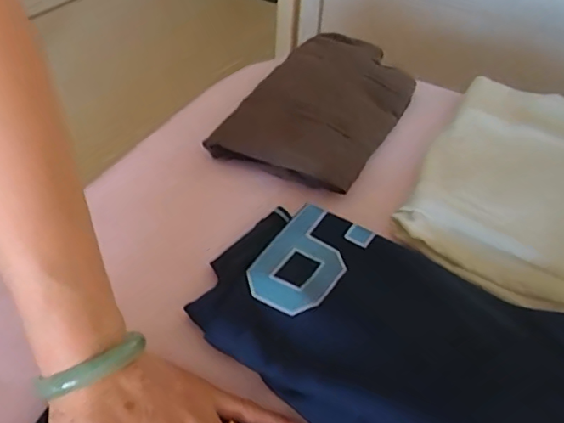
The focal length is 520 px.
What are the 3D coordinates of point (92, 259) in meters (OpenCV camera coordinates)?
(-0.108, 0.027, 0.296)

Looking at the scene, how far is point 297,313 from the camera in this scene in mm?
348

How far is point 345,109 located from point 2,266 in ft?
1.170

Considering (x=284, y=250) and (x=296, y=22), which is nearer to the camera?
(x=284, y=250)

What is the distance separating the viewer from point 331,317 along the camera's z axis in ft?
1.140

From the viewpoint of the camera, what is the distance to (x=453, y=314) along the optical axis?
1.166ft

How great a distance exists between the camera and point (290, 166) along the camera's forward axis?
0.472 m

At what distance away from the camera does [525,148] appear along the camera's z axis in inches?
20.90

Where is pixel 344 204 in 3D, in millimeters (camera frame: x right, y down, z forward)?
(59, -7, 487)

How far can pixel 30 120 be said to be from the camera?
251 mm

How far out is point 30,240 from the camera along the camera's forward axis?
0.862 ft

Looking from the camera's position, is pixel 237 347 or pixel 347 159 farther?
pixel 347 159

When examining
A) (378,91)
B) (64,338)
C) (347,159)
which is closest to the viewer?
(64,338)

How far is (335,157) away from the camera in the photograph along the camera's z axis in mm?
485

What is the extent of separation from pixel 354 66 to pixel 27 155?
0.426 meters

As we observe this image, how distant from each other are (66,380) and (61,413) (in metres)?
0.018

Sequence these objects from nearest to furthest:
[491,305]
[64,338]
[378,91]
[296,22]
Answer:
[64,338], [491,305], [378,91], [296,22]

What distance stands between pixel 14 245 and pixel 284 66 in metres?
0.374

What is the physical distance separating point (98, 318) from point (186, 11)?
204.3 cm

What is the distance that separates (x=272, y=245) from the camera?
1.289ft

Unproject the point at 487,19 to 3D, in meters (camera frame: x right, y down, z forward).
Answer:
(0.408, -0.383, 1.025)

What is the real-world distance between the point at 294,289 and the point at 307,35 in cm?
87.9

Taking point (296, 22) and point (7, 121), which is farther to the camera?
point (296, 22)
